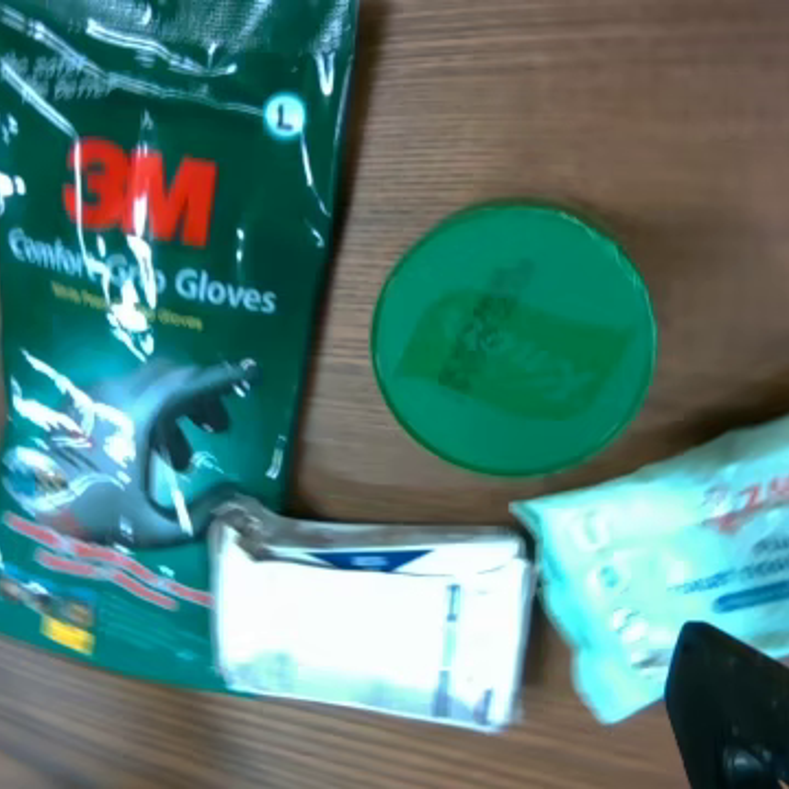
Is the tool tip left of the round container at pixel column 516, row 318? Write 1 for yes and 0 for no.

1

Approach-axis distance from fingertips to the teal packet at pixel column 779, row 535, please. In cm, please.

Something like 10.2 cm.

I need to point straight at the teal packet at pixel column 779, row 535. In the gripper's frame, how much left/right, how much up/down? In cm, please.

Go 13.4 cm to the right and 5.5 cm down.

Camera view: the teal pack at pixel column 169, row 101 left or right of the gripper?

For the teal pack at pixel column 169, row 101, it's left.

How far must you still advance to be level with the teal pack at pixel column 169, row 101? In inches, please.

Still 7.6 in.

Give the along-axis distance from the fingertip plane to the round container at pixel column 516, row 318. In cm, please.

8.4 cm ahead.

